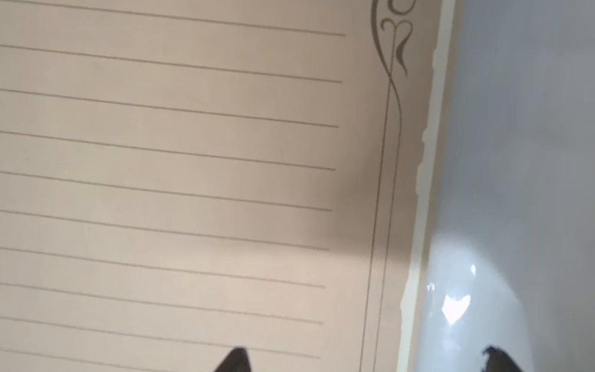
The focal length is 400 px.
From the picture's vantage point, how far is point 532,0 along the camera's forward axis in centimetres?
9.1

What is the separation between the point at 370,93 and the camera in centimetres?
10.6

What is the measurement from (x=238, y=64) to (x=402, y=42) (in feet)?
0.151

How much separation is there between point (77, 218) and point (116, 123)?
3.2 cm

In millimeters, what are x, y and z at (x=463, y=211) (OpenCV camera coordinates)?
(48, 7, 109)

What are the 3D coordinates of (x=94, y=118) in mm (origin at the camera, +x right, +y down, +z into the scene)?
(-58, -19, 126)

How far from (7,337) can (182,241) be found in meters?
0.072

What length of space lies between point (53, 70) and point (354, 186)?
0.092m

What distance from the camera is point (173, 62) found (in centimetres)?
11.6

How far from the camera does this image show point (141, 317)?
14.5cm

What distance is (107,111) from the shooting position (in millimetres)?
125

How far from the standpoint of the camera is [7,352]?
6.29 inches

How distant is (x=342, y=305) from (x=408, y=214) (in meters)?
0.035

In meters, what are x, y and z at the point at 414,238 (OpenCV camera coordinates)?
(0.035, 0.014, 0.116)

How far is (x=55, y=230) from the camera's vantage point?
14.1 cm

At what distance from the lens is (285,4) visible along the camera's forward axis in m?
0.104

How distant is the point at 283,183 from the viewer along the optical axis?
0.120 m

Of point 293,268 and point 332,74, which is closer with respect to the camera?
point 332,74

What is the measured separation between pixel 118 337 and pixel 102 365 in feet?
0.041

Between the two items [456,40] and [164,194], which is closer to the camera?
[456,40]
